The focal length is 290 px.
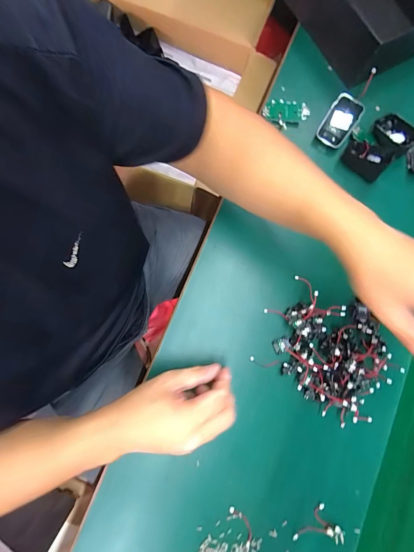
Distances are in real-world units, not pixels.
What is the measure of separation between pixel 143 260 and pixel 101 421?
242mm

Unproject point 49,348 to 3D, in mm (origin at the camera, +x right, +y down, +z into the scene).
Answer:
(-179, 83, 333)

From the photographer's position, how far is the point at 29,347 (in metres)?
0.301

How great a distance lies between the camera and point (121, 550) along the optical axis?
38.2cm

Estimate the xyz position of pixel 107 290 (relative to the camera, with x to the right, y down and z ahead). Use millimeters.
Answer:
(-136, 20, 404)

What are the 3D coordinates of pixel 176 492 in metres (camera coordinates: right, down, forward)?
(-0.041, 0.295, 0.400)

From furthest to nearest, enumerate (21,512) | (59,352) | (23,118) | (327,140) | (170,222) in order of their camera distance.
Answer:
(21,512) → (170,222) → (327,140) → (59,352) → (23,118)

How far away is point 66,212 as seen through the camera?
25.9 centimetres

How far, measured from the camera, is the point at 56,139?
21.3 cm

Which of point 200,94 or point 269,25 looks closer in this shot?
point 200,94

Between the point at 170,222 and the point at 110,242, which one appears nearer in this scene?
the point at 110,242

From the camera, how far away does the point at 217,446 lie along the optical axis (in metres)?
0.414

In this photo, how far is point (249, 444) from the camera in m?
0.413

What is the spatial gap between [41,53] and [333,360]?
43.8 cm

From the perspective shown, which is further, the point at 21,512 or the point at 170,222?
the point at 21,512

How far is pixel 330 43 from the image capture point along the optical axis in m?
0.492

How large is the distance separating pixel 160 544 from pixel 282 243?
1.503ft

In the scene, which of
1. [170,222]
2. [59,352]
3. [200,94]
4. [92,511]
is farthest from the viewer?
[170,222]

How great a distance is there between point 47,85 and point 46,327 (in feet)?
0.745

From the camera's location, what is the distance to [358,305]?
416mm

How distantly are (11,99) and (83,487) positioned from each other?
1198mm

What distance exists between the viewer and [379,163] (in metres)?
0.440

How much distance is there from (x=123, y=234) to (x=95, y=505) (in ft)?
1.194
